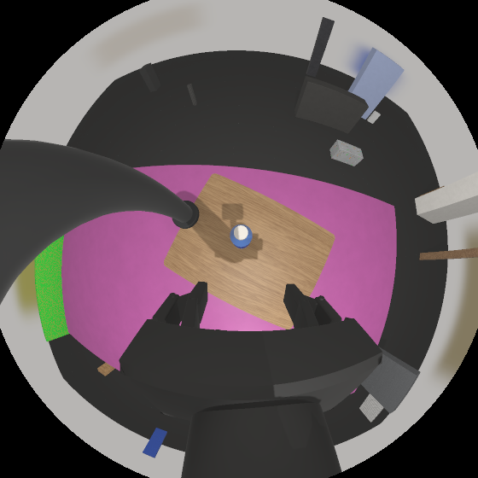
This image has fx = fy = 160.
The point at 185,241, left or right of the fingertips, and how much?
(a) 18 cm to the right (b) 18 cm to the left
(b)
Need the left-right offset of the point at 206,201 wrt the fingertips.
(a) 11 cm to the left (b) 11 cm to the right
(a)
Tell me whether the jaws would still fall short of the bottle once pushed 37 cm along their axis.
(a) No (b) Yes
(a)
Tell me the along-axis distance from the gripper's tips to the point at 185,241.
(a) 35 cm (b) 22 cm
(a)
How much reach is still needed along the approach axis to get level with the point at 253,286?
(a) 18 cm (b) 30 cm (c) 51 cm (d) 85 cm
(b)
